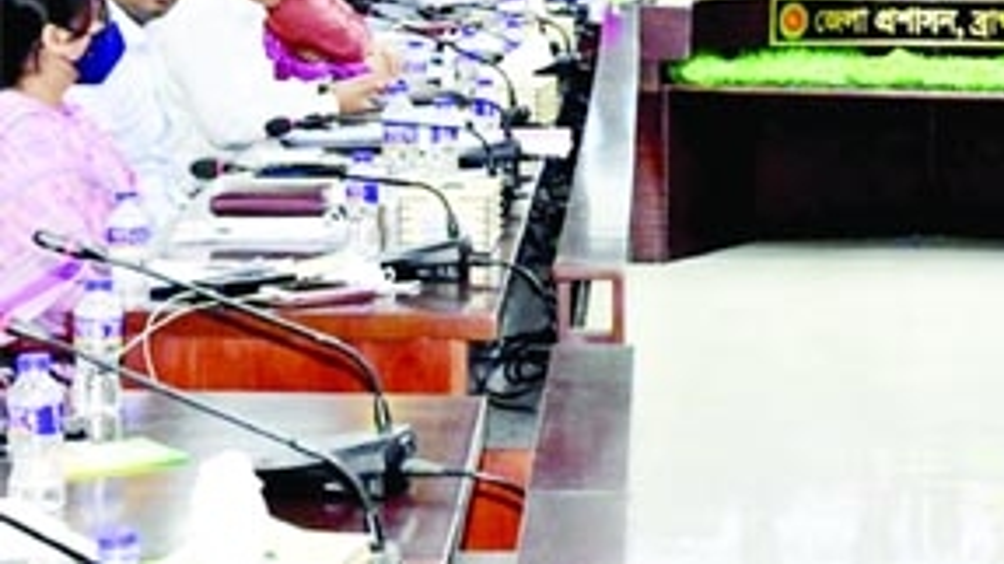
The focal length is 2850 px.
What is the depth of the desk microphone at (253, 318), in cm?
283.0
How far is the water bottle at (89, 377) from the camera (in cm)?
302.1
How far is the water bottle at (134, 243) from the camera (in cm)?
376.6
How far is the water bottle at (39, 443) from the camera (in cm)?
275.8
